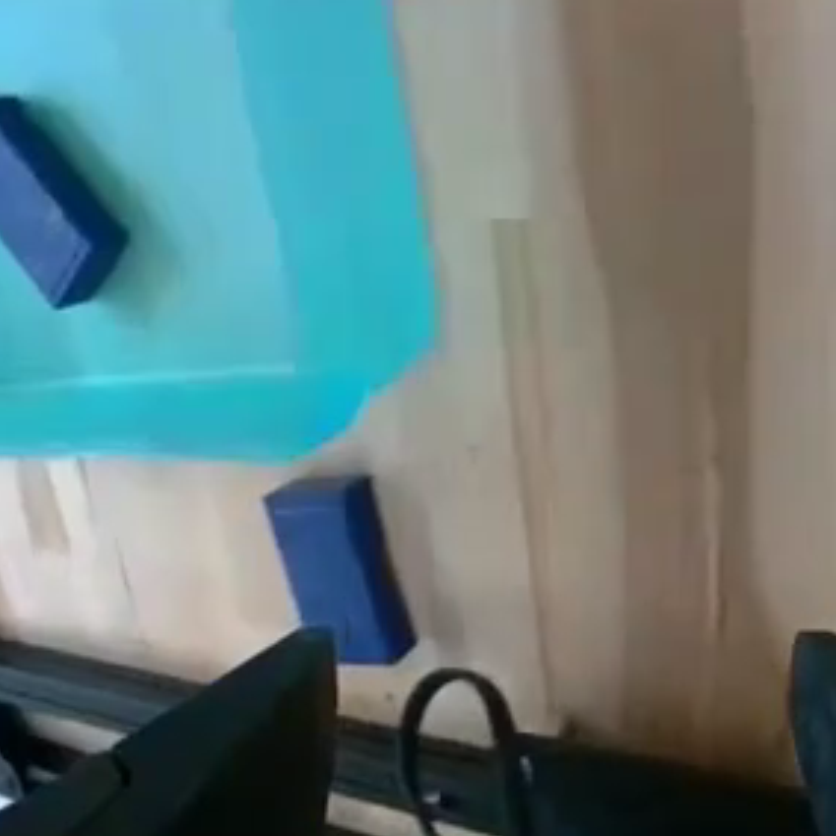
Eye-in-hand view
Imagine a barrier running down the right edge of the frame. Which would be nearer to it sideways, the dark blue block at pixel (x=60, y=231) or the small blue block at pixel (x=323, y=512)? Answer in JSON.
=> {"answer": "the small blue block"}
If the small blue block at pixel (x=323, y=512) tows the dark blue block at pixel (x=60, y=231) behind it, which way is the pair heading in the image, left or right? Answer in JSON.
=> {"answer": "right"}
